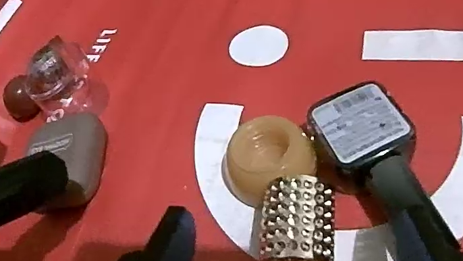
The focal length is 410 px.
<question>A caption banner slides in from one edge of the photo. From which edge, top or bottom, must it come to cover the smartwatch before the studded gold cylinder @ [297, 225]?</question>
<answer>top</answer>
<question>If you stood in front of the camera facing into its lens, which hand would be on the side of the smartwatch: right or left?</question>
<answer>left</answer>
